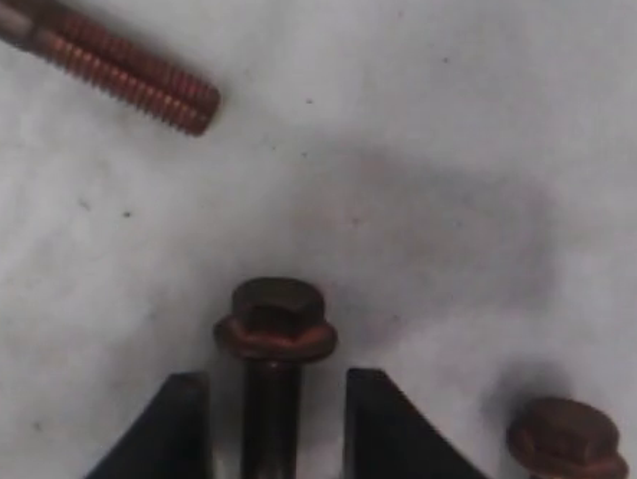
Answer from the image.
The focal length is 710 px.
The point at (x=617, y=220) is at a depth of 14 cm.
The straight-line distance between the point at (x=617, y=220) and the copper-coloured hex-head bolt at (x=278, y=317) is 7 cm.
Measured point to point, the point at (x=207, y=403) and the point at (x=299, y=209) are 4 cm apart.
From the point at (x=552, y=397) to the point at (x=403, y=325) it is 3 cm.
